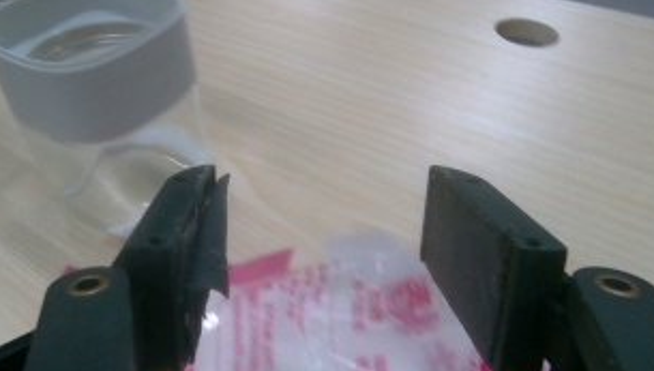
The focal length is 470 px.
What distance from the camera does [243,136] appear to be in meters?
0.294

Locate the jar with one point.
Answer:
(93, 71)

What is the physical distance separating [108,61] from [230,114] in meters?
0.148

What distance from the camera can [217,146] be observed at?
28.7 cm

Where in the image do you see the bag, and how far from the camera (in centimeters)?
[337, 337], 15.9 centimeters

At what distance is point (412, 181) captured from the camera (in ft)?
0.895

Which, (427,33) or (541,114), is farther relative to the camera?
(427,33)

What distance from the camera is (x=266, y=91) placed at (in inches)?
12.98

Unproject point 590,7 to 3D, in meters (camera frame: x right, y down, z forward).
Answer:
(0.235, -0.160, 0.437)

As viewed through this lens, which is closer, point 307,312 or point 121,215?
point 307,312

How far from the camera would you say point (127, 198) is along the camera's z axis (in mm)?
239

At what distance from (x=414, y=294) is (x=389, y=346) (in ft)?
0.066

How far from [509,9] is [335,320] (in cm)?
37.3

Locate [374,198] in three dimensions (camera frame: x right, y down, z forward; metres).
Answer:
(0.025, 0.007, 0.262)

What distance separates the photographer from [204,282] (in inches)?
3.23

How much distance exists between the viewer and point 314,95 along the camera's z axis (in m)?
0.327

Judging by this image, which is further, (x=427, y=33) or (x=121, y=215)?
(x=427, y=33)

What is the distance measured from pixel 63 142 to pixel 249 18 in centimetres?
26.2

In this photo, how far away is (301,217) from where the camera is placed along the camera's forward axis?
0.821ft
